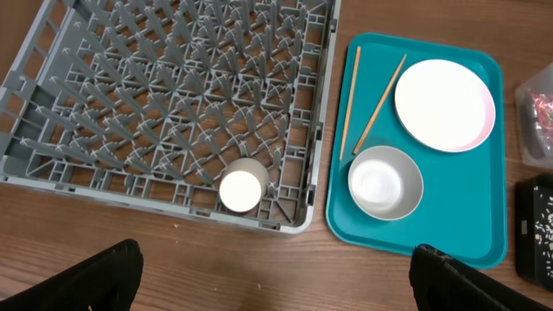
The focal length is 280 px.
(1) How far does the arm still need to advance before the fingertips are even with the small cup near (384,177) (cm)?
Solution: ~35.1 cm
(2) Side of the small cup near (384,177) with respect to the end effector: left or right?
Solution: right
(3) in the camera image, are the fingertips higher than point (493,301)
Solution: yes
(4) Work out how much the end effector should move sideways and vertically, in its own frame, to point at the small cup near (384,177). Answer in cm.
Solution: 18.7 cm right, 17.5 cm down
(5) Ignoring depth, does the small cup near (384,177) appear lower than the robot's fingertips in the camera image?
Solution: no
